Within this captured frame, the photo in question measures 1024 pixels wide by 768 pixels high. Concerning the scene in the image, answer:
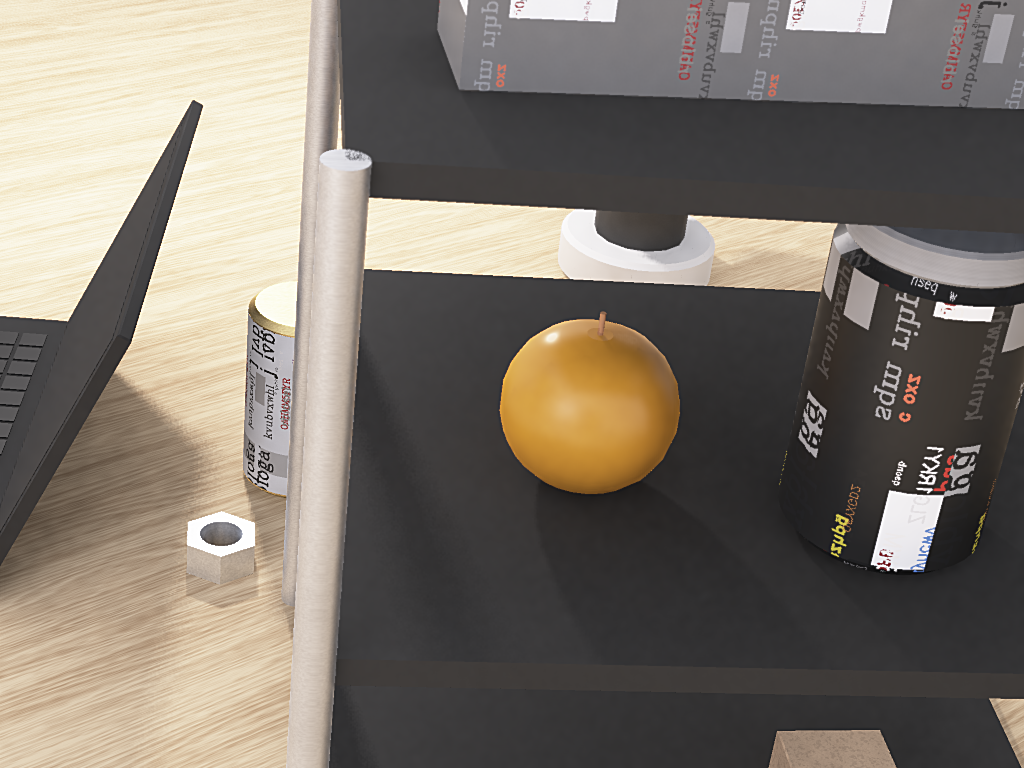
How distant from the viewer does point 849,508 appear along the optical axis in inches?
29.75

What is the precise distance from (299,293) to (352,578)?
26.1cm

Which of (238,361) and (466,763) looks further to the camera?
(238,361)

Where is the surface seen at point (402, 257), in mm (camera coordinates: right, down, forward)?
(-85, -99, 1443)

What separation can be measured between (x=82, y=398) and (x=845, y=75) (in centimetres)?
46.3

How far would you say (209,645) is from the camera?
3.343 feet

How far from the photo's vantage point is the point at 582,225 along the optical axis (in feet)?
4.741

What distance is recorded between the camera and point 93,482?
1.140 metres

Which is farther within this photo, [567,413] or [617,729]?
[617,729]

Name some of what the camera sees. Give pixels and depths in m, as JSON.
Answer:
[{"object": "jar", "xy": [906, 396], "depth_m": 0.723}]

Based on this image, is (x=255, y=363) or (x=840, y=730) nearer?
(x=840, y=730)

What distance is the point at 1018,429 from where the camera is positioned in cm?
88.6

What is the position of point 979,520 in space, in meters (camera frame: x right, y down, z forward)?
(0.194, 0.057, 0.770)

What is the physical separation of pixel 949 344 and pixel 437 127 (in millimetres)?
225

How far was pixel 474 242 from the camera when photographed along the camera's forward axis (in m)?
1.479

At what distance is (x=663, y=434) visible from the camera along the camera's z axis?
2.535 feet

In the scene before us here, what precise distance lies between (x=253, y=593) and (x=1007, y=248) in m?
0.523

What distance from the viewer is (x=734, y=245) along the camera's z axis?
1.524m
